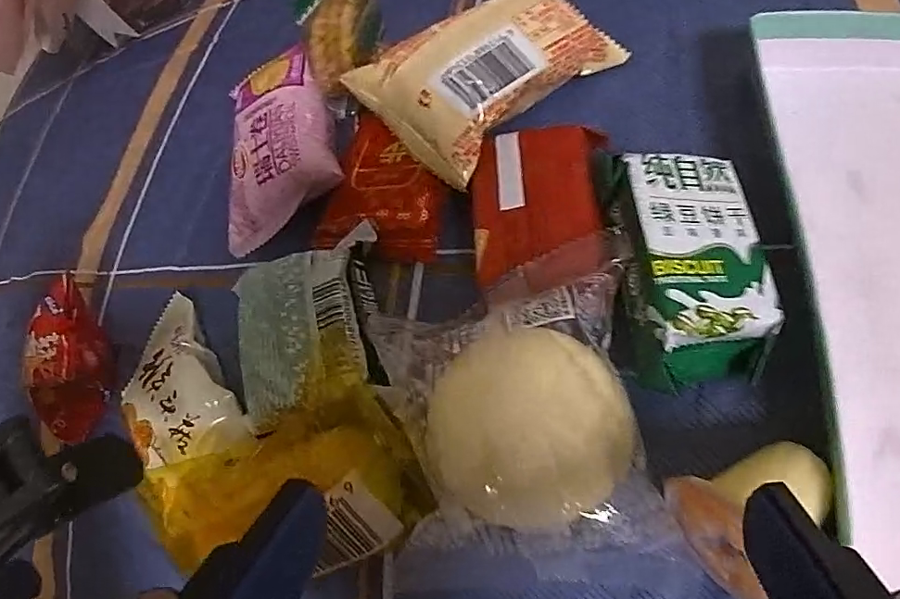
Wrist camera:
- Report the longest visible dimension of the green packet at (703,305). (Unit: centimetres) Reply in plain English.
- 7 cm or so.
